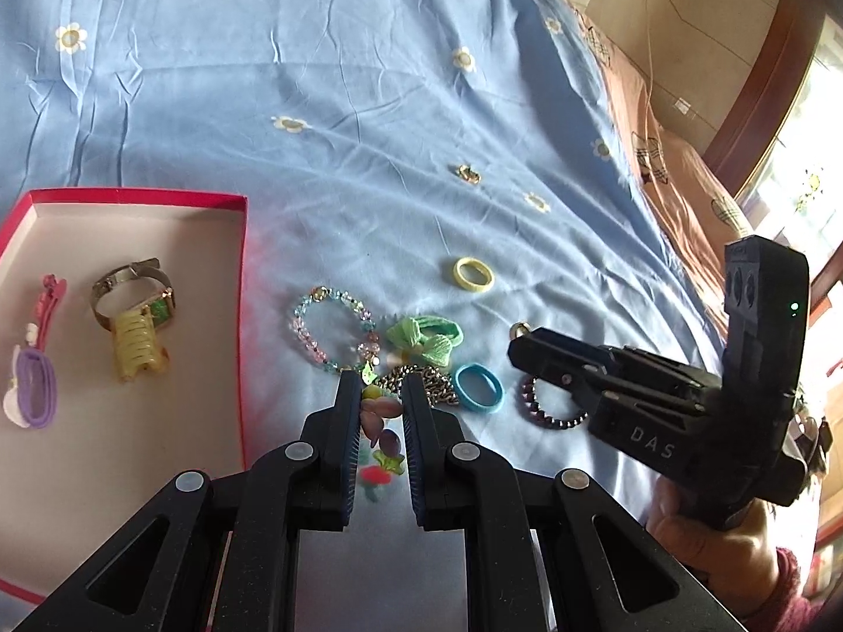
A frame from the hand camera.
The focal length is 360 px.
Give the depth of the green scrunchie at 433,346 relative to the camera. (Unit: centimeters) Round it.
23 cm
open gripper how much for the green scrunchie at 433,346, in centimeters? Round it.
4 cm
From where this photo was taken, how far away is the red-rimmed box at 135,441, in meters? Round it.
0.15 m
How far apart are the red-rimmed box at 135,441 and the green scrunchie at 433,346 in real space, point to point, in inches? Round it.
8 in
